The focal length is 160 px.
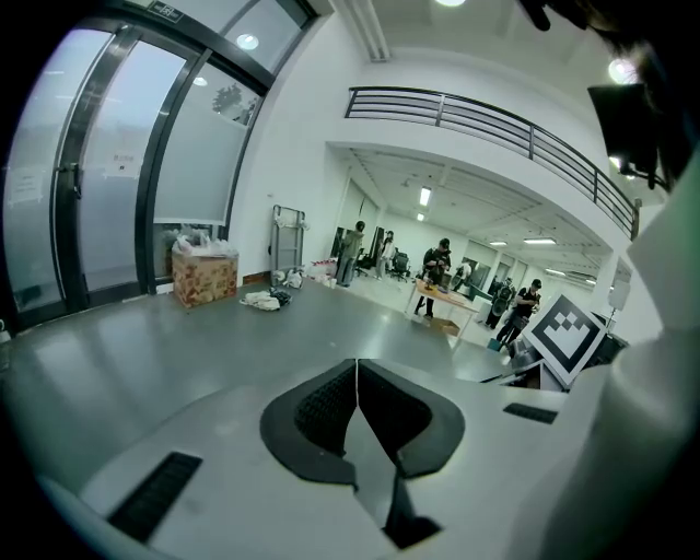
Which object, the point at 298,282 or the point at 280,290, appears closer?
the point at 280,290

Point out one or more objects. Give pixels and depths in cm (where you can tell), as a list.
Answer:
- glass doors (111, 165)
- table (448, 298): 235.0 cm
- cardboard box (202, 275): 121.0 cm

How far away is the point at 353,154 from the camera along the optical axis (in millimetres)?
2864

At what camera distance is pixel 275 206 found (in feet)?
6.200

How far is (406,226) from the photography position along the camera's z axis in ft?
17.800

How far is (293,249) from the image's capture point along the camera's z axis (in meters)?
2.401

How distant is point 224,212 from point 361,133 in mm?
2162

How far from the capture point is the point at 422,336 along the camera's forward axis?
1990mm

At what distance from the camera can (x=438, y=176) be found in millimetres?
2739

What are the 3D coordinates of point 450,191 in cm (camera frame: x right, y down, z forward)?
(214.5, -196.9, 317.8)

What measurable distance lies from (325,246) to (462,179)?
118.10 inches

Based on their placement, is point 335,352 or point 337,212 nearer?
point 335,352

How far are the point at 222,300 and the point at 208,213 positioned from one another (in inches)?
38.97

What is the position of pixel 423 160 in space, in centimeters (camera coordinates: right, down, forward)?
(117.5, -203.0, 234.4)

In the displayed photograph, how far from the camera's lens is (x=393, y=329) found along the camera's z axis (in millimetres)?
1981

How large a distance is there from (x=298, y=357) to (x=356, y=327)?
31.10 inches

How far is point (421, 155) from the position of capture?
1919 millimetres

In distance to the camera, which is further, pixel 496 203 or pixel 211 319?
pixel 496 203
